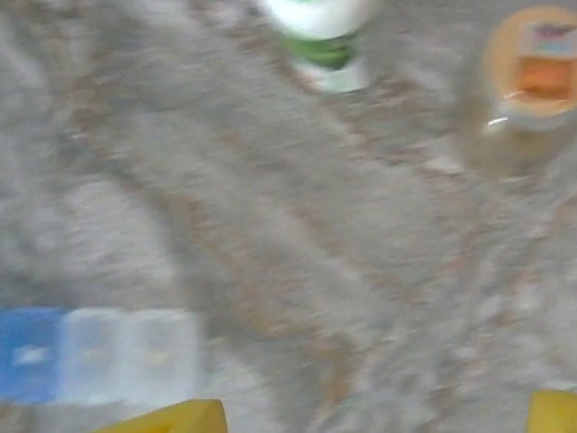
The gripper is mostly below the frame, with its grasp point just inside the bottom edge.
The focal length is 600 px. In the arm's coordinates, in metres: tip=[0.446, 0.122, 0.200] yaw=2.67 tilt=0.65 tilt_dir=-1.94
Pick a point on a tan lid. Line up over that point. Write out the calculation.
Tan lid: pixel (530, 89)
Where the gripper would land: (406, 356)
Gap right in the picture ≈ 0.044 m
Gap up in the picture ≈ 0.088 m
Picture right, in the arm's axes = (cos(yaw), sin(yaw)) = (cos(2.67), sin(2.67)) = (-0.891, 0.454)
Picture up, in the arm's axes = (-sin(yaw), cos(yaw)) = (-0.454, -0.891)
Move = gap right * picture right + gap up * picture up = 0.044 * (-0.891, 0.454) + 0.088 * (-0.454, -0.891) = (-0.079, -0.058) m
Goal = tip + move = (0.446, 0.122) + (-0.079, -0.058) = (0.367, 0.064) m
Distance to move = sqrt((-0.079)^2 + (-0.058)^2) = 0.098 m
Already lined up (within 0.02 m)? 0.098 >= 0.02, so no
